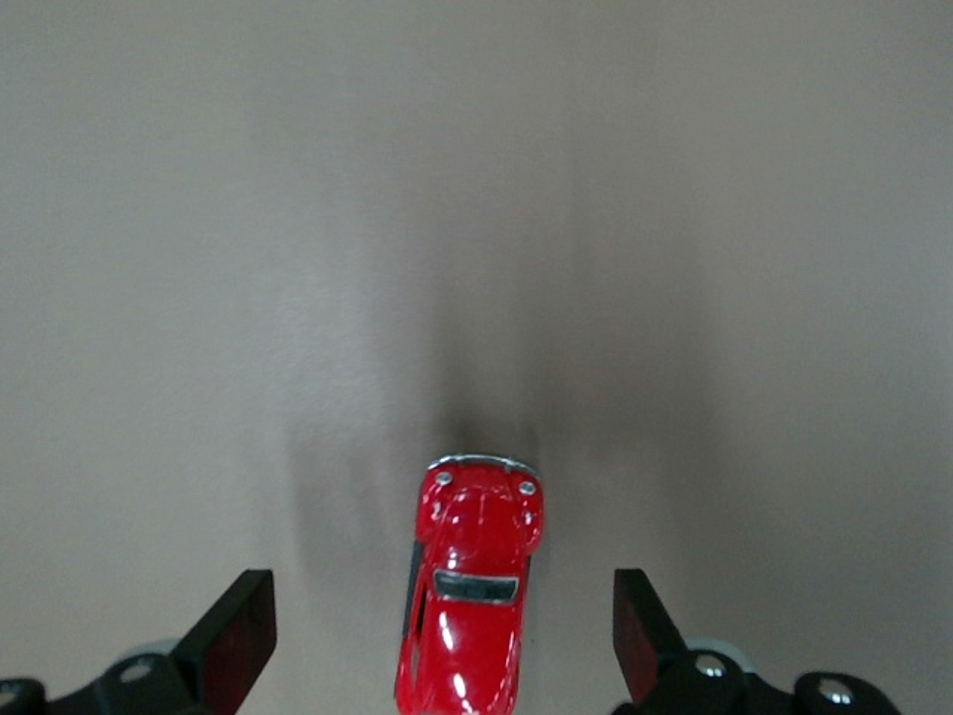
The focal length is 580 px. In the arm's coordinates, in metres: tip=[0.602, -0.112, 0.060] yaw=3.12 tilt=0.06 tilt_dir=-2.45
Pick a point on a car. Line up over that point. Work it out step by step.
Car: pixel (478, 529)
Where the gripper would land: (446, 551)
Offset right in the picture ≈ 0.011 m
Offset up in the picture ≈ 0.006 m
Picture right, in the arm's axes = (cos(yaw), sin(yaw)) = (cos(3.12), sin(3.12)) = (-1.000, 0.022)
Picture up, in the arm's axes = (-sin(yaw), cos(yaw)) = (-0.022, -1.000)
Move = offset right · picture right + offset up · picture up = 0.011 · (-1.000, 0.022) + 0.006 · (-0.022, -1.000) = (-0.011, -0.006) m
New position = tip + move = (0.602, -0.112) + (-0.011, -0.006) = (0.591, -0.118) m
Distance to move = √((-0.011)² + (-0.006)²) = 0.013 m
Lined up already (within 0.02 m)? 0.013 < 0.02, so yes
